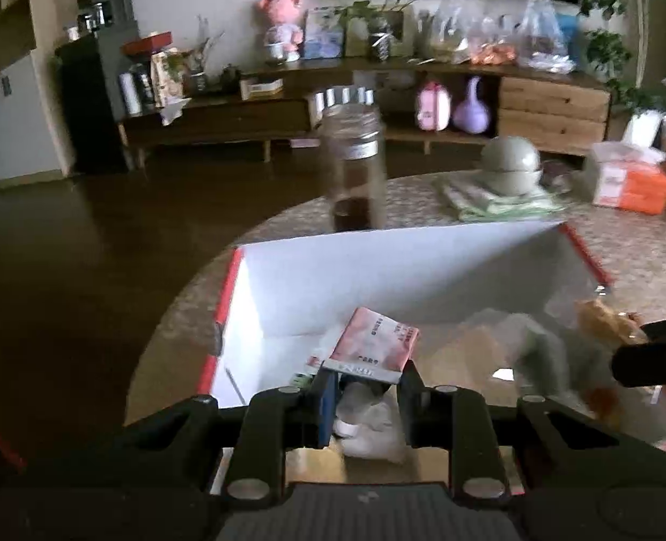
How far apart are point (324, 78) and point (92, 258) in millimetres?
1334

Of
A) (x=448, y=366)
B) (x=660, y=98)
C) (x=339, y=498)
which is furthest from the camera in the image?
(x=660, y=98)

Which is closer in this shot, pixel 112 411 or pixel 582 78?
pixel 112 411

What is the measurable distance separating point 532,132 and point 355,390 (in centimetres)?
173.4

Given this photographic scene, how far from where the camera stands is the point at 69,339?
1.187 m

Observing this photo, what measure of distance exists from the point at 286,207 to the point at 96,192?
1337 mm

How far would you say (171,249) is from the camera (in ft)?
4.996

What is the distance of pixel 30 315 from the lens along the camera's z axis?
4.280 ft

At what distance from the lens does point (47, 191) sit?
7.579 feet

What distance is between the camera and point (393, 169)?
5.741 ft

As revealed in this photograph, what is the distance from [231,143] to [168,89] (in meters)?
0.518

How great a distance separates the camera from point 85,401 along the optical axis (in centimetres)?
98.3

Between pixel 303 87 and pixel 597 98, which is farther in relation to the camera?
pixel 303 87

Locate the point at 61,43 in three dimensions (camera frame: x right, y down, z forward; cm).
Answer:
(-182.1, -147.8, 187.8)

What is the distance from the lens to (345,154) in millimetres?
364

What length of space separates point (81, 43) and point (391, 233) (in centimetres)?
239.3

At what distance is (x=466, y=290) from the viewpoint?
1.133 ft

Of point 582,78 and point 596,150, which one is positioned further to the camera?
point 582,78

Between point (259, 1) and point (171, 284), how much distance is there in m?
1.508

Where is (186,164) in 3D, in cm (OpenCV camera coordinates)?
(-85.0, -60.5, 216.7)

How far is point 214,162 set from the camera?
2130 millimetres

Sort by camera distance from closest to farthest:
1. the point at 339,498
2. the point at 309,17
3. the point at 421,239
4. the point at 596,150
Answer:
the point at 339,498, the point at 421,239, the point at 596,150, the point at 309,17

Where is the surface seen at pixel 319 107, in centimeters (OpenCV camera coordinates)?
(-7.2, -77.2, 180.7)
